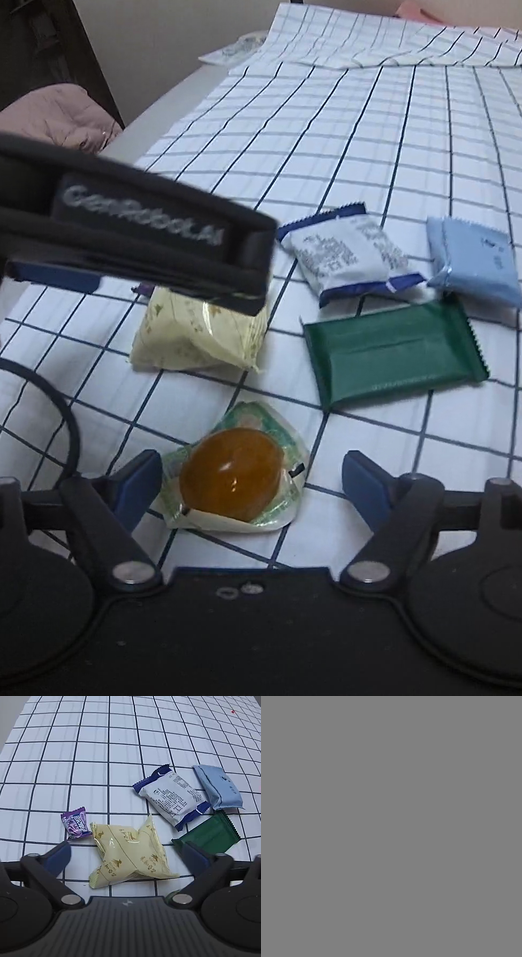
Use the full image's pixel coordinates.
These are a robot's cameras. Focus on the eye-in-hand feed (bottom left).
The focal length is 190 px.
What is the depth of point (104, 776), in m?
0.247
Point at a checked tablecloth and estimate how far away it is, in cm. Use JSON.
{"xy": [103, 730], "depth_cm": 29.1}
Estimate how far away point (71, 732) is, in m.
0.280
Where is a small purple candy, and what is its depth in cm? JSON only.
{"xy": [76, 823], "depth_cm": 19.7}
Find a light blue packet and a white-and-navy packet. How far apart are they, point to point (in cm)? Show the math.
Light blue packet: pixel (217, 787), depth: about 24.1 cm
White-and-navy packet: pixel (170, 797), depth: about 22.4 cm
Offset across the image: about 7.4 cm
Depth offset = 24.1 - 22.4 = 1.7 cm
Total distance = sqrt(offset across the image^2 + depth offset^2) = sqrt(7.4^2 + 1.7^2) = 7.6 cm
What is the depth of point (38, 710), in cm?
30.0
